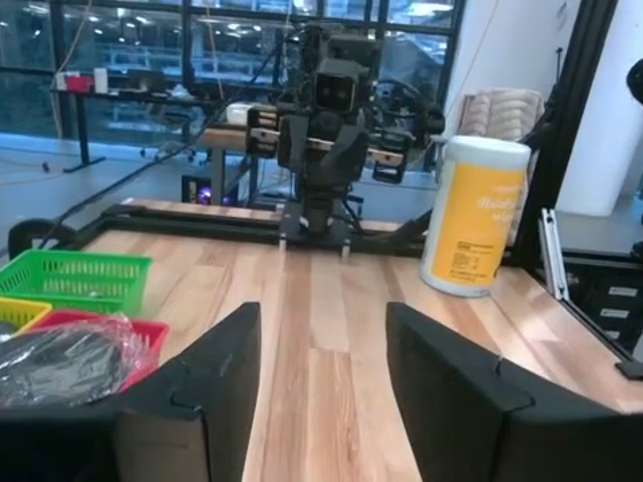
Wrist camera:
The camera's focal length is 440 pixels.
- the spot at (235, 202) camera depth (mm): 2629
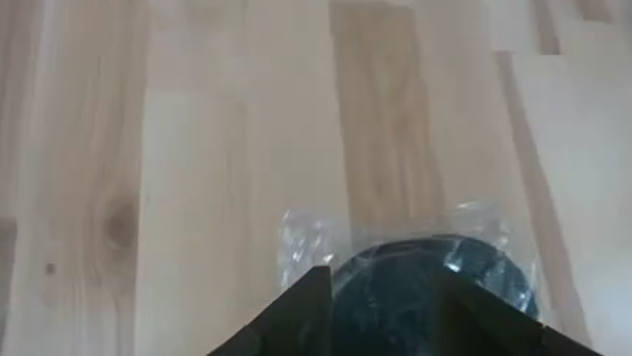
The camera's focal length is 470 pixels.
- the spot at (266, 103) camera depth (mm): 220
